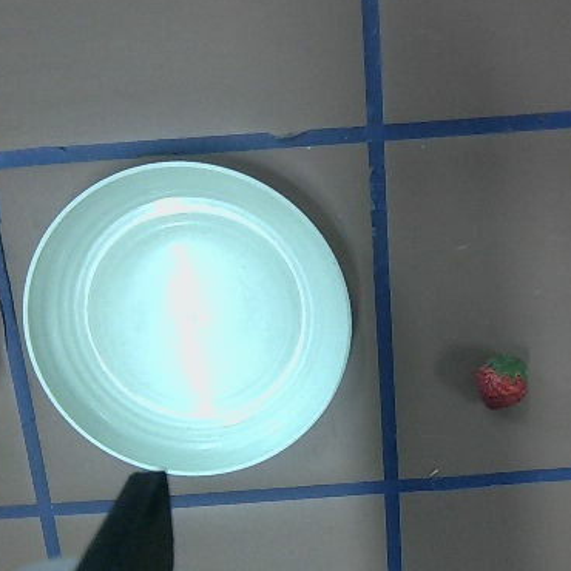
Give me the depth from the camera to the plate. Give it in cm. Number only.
45.2
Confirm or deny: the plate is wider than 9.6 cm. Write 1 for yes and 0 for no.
1
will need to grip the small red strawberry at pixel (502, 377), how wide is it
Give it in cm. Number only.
3.1
